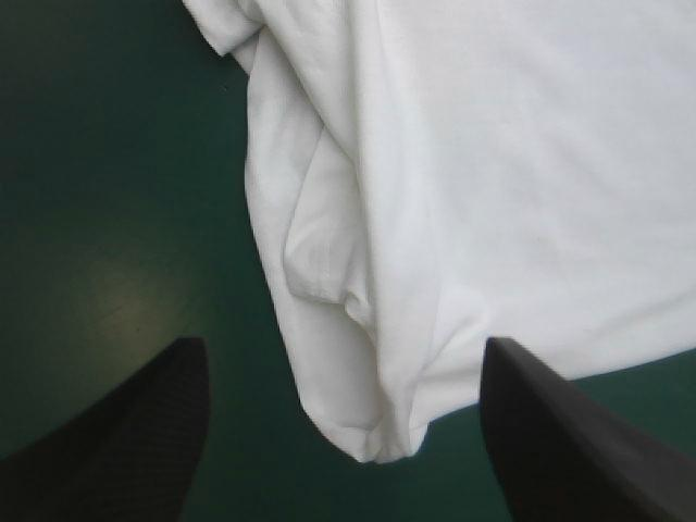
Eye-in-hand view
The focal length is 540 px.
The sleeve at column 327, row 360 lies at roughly 27.3 cm from the camera.
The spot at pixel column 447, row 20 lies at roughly 25.8 cm from the camera.
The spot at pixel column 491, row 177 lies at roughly 26.5 cm from the camera.
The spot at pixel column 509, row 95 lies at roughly 26.2 cm from the camera.
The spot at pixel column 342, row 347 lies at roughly 27.3 cm from the camera.
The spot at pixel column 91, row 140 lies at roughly 26.6 cm from the camera.
